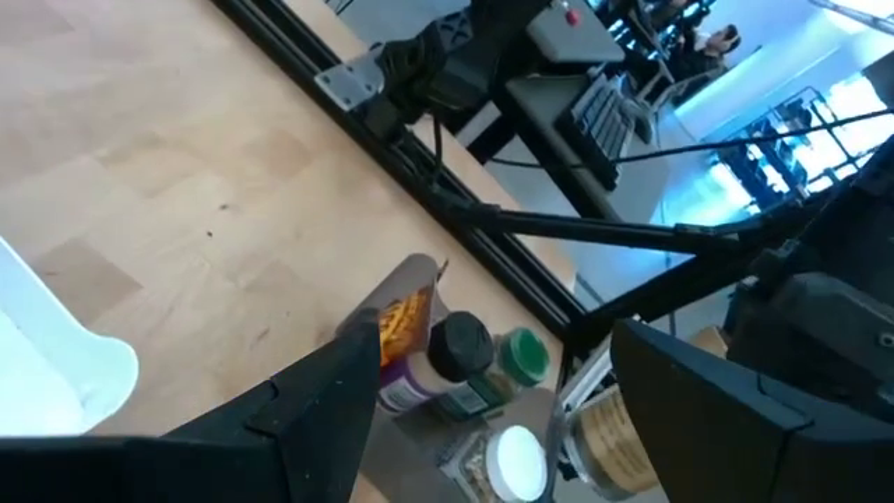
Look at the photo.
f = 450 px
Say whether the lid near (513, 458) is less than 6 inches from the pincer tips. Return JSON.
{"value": false}
